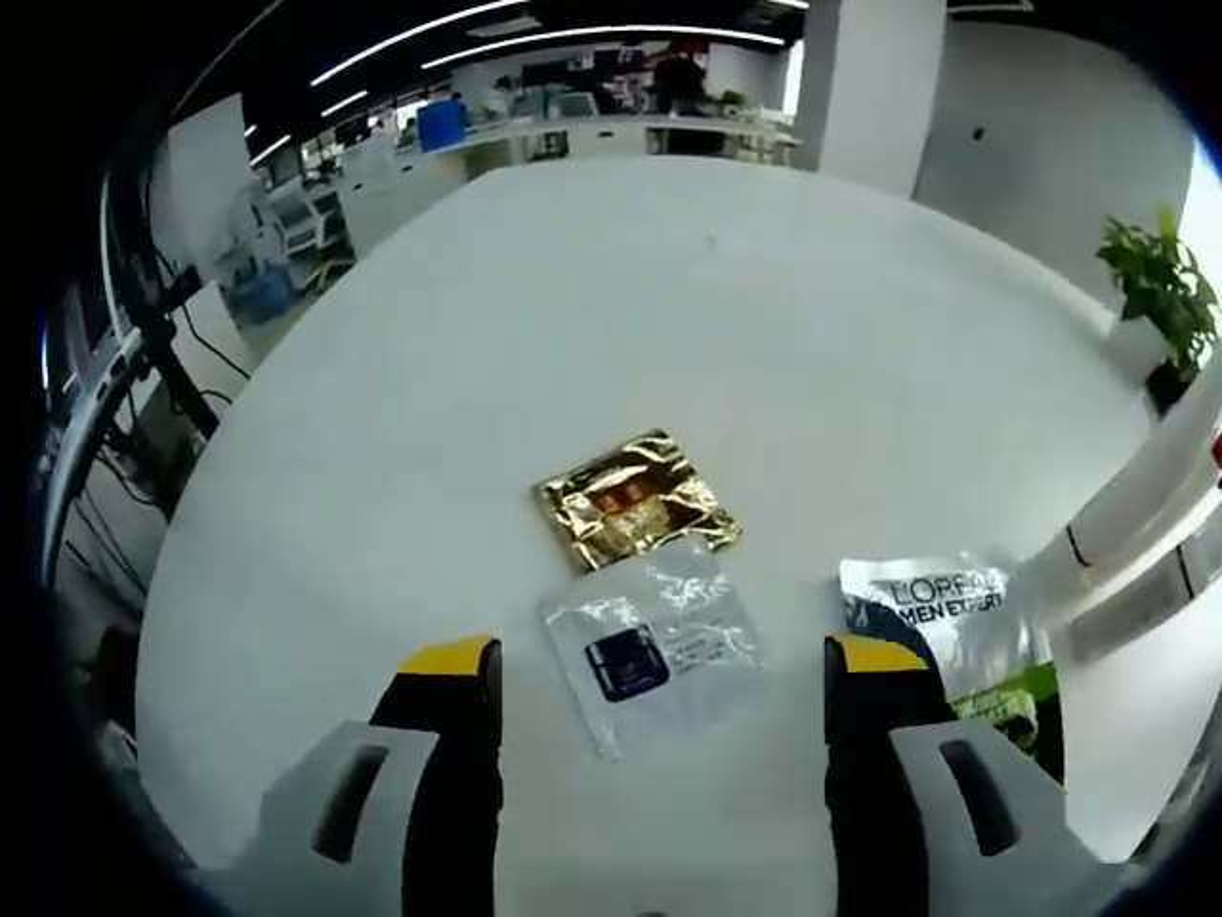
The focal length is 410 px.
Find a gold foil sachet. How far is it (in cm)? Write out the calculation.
Location: (631, 501)
Endpoints: (567, 546), (701, 481)
Span in pixels = √((701 - 567)² + (546 - 481)²) = 149 px
True span ≈ 6.1 cm
Depth = focal length · true span / span in pixels = 410 · 6.1 / 149 = 16.8 cm
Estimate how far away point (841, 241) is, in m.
0.374
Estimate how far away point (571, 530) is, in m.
0.156
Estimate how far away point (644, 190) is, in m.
0.466
